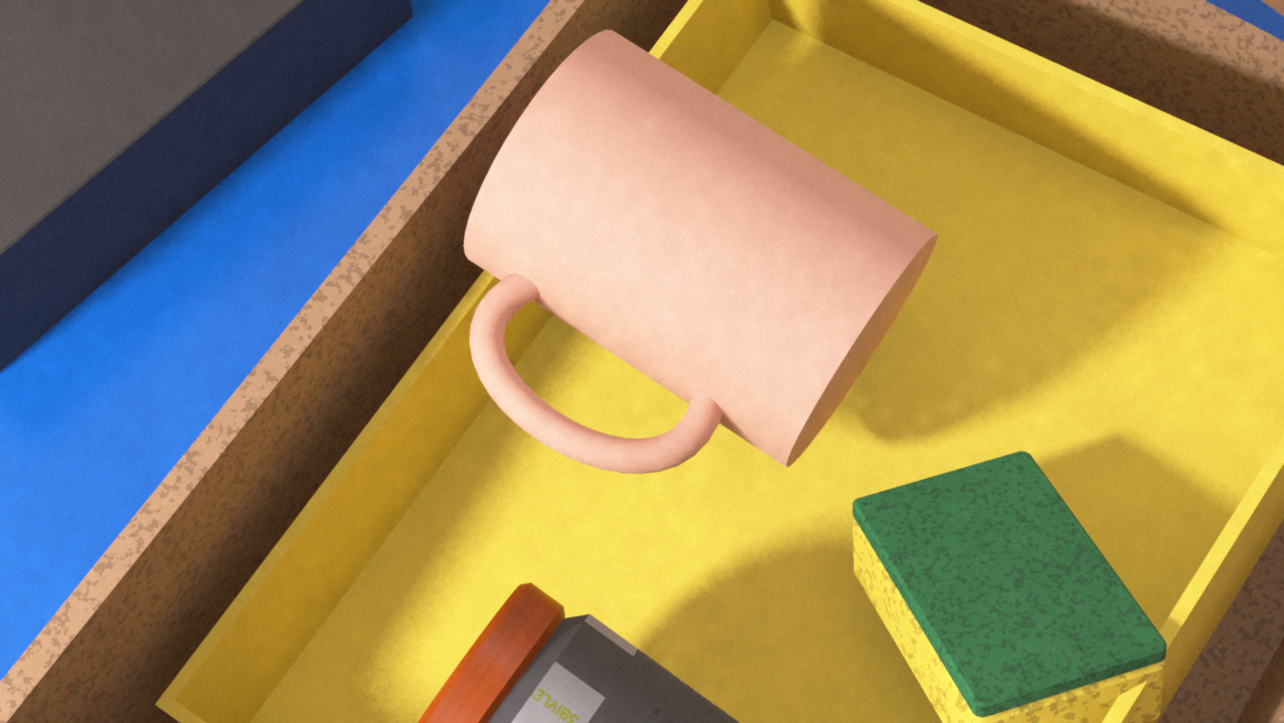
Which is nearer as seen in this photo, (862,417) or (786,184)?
(786,184)

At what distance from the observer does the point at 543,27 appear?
27.53 inches

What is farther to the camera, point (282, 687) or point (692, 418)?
point (282, 687)

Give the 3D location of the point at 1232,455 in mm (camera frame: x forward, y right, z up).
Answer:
(672, 175, -28)

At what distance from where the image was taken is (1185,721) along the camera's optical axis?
2.392 ft

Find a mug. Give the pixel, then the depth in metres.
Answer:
(682, 259), 0.628 metres

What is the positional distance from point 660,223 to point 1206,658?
0.249 metres

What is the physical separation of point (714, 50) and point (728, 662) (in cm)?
20.6

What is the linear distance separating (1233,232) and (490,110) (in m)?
0.232

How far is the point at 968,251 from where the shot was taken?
720 mm

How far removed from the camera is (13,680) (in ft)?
1.992

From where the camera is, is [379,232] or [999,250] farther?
[999,250]

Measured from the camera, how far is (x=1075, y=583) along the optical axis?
2.020ft

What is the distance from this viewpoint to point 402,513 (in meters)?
0.719

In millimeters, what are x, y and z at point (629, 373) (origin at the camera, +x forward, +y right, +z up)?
(726, -4, -4)

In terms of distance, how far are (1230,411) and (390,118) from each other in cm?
32.1

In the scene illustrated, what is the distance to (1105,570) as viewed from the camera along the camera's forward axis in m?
0.619

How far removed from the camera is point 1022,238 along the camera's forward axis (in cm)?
71.8
